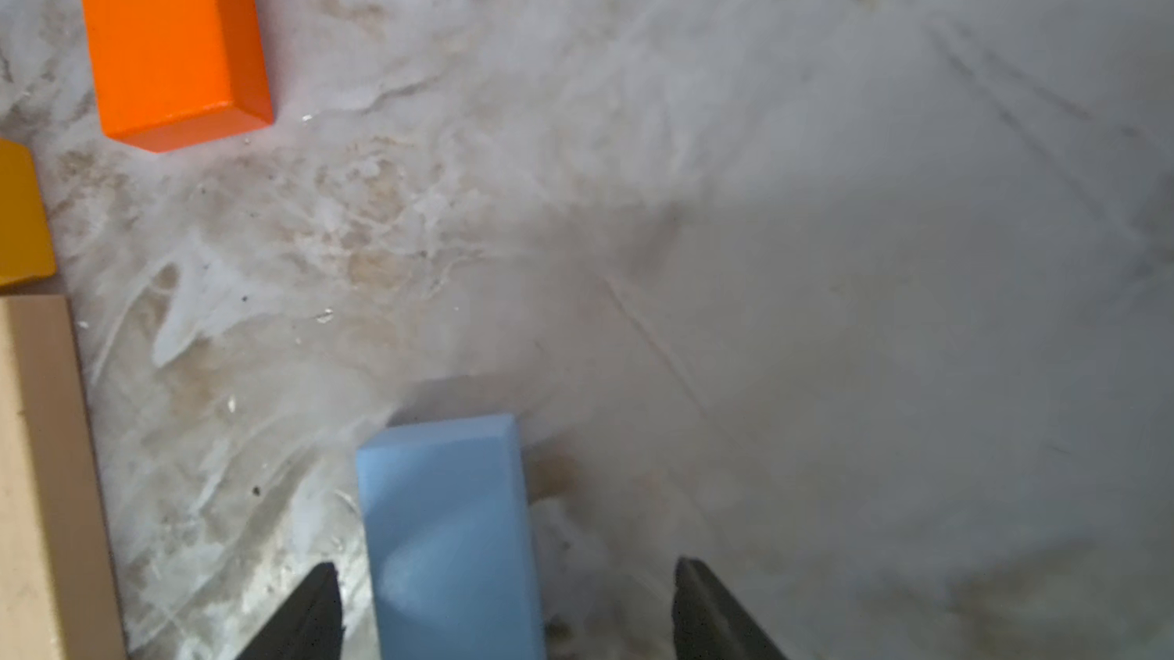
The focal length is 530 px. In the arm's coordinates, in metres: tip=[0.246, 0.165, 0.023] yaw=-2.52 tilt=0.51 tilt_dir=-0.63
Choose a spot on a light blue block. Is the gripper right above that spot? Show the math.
Light blue block: at (447, 539)
Going straight down, the gripper lands at: (513, 590)
Error right in the picture ≈ -0.010 m
Error up in the picture ≈ 0.011 m
Picture right, in the arm's axes = (cos(yaw), sin(yaw)) = (cos(-2.52), sin(-2.52)) = (-0.813, -0.582)
Picture up, in the arm's axes = (-sin(yaw), cos(yaw)) = (0.582, -0.813)
Move = error right * picture right + error up * picture up = -0.010 * (-0.813, -0.582) + 0.011 * (0.582, -0.813) = (0.015, -0.003) m
Goal = tip + move = (0.246, 0.165) + (0.015, -0.003) = (0.261, 0.162) m
Length of the move = sqrt(0.015^2 + (-0.003)^2) = 0.015 m
Lined up (within 0.02 m)? 0.015 < 0.02, so yes
